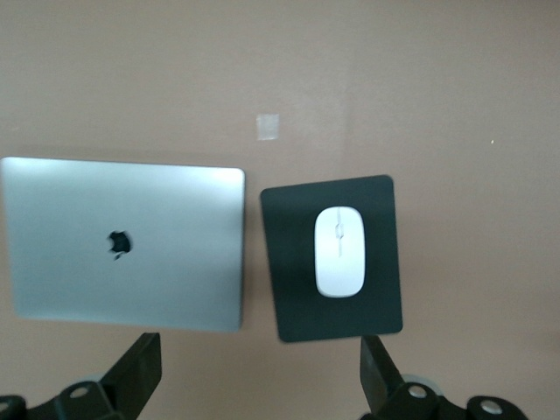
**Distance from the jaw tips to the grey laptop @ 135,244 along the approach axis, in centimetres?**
Approximately 26.0 centimeters.

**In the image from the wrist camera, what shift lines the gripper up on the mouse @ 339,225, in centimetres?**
Right 7.8 centimeters and up 2.7 centimeters.

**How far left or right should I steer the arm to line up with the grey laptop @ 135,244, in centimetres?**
Left 17.5 centimeters.

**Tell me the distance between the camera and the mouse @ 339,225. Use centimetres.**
Approximately 41.1 centimeters.

